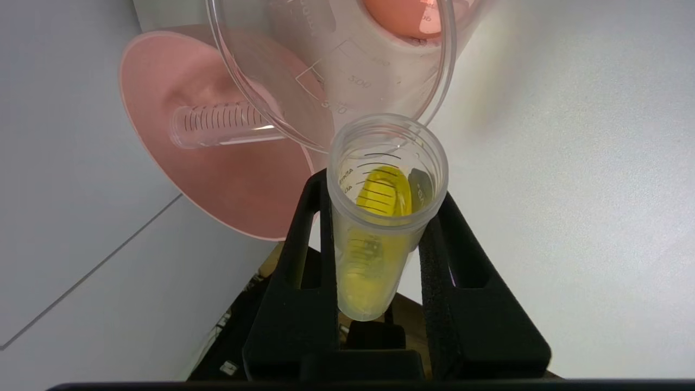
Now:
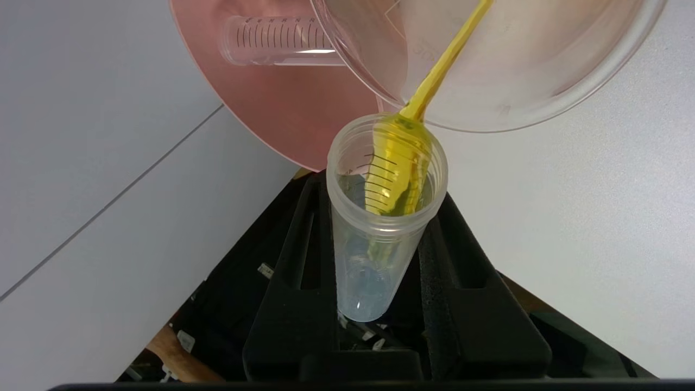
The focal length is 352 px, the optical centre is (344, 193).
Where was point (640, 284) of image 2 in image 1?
[590, 311]
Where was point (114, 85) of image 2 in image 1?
[67, 179]
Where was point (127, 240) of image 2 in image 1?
[72, 347]
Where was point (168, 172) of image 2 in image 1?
[122, 267]
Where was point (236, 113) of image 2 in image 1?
[187, 193]
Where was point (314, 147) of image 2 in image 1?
[267, 219]
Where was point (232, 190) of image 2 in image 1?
[193, 283]
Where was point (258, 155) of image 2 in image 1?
[219, 244]
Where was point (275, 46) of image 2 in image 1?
[219, 127]
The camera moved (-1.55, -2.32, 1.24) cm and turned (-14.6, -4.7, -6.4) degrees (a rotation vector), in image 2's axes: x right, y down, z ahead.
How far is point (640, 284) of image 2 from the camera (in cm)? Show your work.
Same point in image 1: (590, 311)
Lens distortion: small
With the camera's turn undone = (590, 311) rotated by (14.6, 4.7, 6.4) degrees = (608, 249)
Disparity in y = 249 - 284 = -35 px
Pixels from centre = 249 - 193 = 56 px
Depth = (focal length × move down - pixels from centre × move ahead) / disparity = (352 × (-2.32) - 56 × 1.24) / (-35) = (-816.64 - 69.44) / (-35) = -886.08 / (-35) = 25.3 cm
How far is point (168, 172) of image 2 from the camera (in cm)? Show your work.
Same point in image 1: (122, 267)
Lens distortion: small
With the camera's turn undone = (122, 267) rotated by (14.6, 4.7, 6.4) degrees = (161, 153)
Disparity in y = 153 - 172 = -19 px
Pixels from centre = 153 - 193 = -40 px
Depth = (focal length × move down - pixels from centre × move ahead) / disparity = (352 × (-2.32) - (-40) × 1.24) / (-19) = (-816.64 - (-49.6)) / (-19) = -767.04 / (-19) = 40.4 cm
